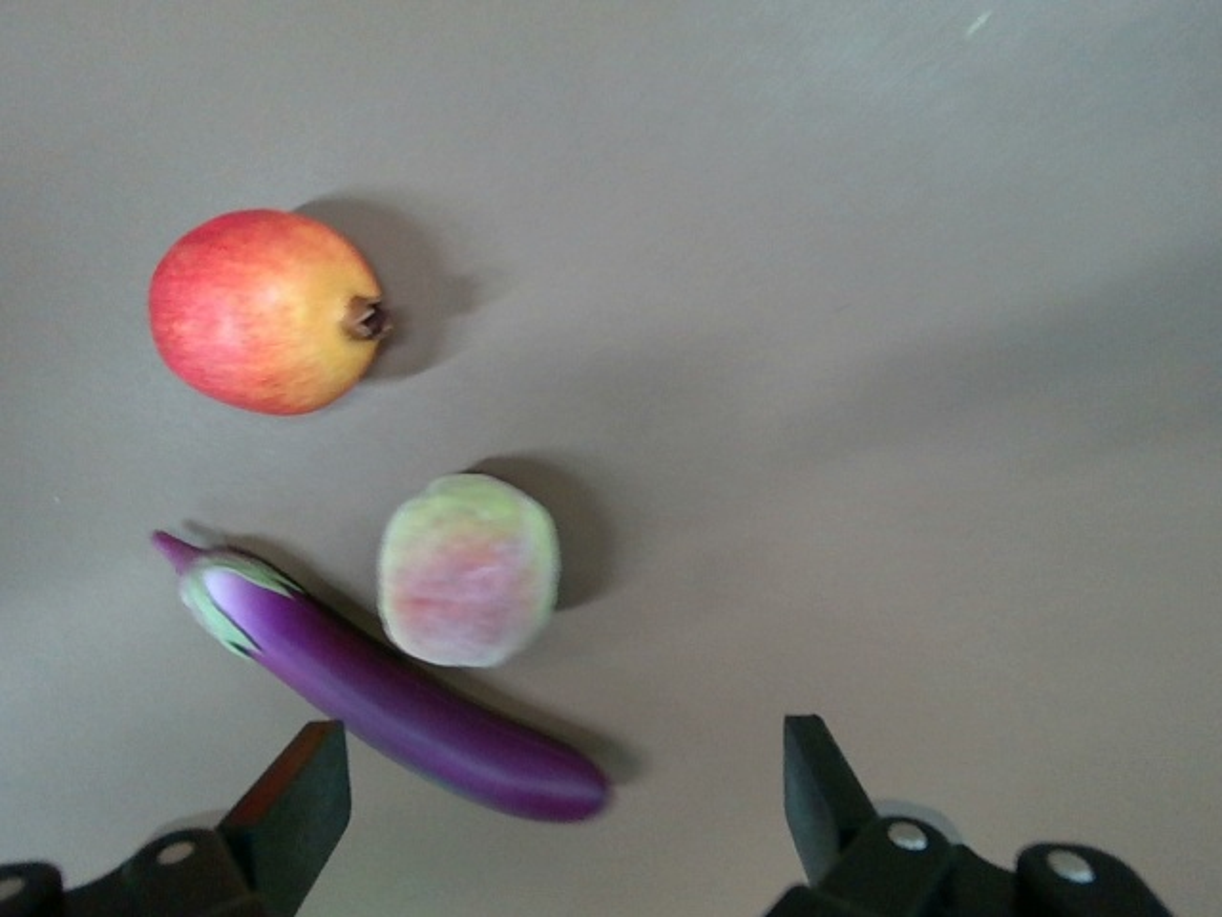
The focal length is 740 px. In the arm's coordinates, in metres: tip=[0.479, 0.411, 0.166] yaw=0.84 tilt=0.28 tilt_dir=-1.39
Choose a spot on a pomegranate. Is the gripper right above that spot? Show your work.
Pomegranate: pixel (264, 314)
Spot straight below the gripper: (652, 477)
Error right in the image ≈ -0.123 m
Error up in the image ≈ 0.077 m
Image right, in the arm's axes = (cos(yaw), sin(yaw)) = (cos(0.84), sin(0.84)) = (0.667, 0.745)
Image up, in the arm's axes = (-sin(yaw), cos(yaw)) = (-0.745, 0.667)
Move = error right · image right + error up · image up = -0.123 · (0.667, 0.745) + 0.077 · (-0.745, 0.667) = (-0.139, -0.040) m
Target = tip + move = (0.479, 0.411) + (-0.139, -0.040) = (0.340, 0.371) m
Distance to move = √((-0.139)² + (-0.040)²) = 0.145 m
Lined up (within 0.02 m)? 0.145 ≥ 0.02, so no
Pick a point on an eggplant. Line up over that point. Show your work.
Eggplant: pixel (394, 688)
Spot straight below the gripper: (652, 477)
Error right in the image ≈ -0.112 m
Error up in the image ≈ -0.095 m
Image right, in the arm's axes = (cos(yaw), sin(yaw)) = (cos(0.84), sin(0.84)) = (0.667, 0.745)
Image up, in the arm's axes = (-sin(yaw), cos(yaw)) = (-0.745, 0.667)
Move = error right · image right + error up · image up = -0.112 · (0.667, 0.745) + (-0.095) · (-0.745, 0.667) = (-0.004, -0.147) m
Target = tip + move = (0.479, 0.411) + (-0.004, -0.147) = (0.475, 0.264) m
Distance to move = √((-0.004)² + (-0.147)²) = 0.147 m
Already lined up (within 0.02 m)? 0.147 ≥ 0.02, so no
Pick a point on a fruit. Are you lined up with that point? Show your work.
Fruit: pixel (468, 572)
Spot straight below the gripper: (652, 477)
Error right in the image ≈ -0.062 m
Error up in the image ≈ -0.019 m
Image right, in the arm's axes = (cos(yaw), sin(yaw)) = (cos(0.84), sin(0.84)) = (0.667, 0.745)
Image up, in the arm's axes = (-sin(yaw), cos(yaw)) = (-0.745, 0.667)
Move = error right · image right + error up · image up = -0.062 · (0.667, 0.745) + (-0.019) · (-0.745, 0.667) = (-0.027, -0.059) m
Target = tip + move = (0.479, 0.411) + (-0.027, -0.059) = (0.452, 0.352) m
Distance to move = √((-0.027)² + (-0.059)²) = 0.065 m
Lined up (within 0.02 m)? 0.065 ≥ 0.02, so no
